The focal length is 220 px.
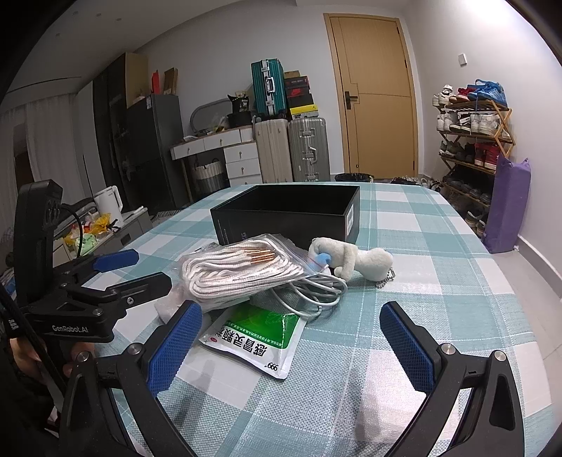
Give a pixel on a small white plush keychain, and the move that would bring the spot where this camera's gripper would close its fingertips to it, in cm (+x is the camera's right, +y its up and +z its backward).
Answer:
(351,258), offset (5.5, 2.2, -6.5)

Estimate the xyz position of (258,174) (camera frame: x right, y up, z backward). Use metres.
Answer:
(-0.326, 0.675, -2.021)

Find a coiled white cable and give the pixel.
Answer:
(316,288)

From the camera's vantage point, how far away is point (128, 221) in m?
0.950

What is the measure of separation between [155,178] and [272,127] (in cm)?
146.4

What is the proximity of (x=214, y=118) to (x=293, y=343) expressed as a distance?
248.9 centimetres

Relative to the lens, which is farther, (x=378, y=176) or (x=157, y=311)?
(x=378, y=176)

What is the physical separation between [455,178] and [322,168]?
1199 millimetres

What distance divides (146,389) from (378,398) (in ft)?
0.459

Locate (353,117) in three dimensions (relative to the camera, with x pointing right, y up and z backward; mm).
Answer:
(697, 1406, -2050)

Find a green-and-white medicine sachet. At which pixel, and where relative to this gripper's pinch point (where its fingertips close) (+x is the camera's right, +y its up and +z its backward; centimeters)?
(256, 338), offset (-2.9, -4.1, -3.3)

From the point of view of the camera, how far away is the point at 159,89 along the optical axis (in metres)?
1.751

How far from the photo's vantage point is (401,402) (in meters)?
0.104

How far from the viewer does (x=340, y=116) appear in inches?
81.30

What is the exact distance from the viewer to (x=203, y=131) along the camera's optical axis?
201.6cm

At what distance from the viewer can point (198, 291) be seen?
0.479 feet

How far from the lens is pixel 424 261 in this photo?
23.9 centimetres

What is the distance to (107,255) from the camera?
174 mm

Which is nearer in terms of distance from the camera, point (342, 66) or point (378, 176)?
point (342, 66)

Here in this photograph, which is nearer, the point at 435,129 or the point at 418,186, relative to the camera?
the point at 418,186
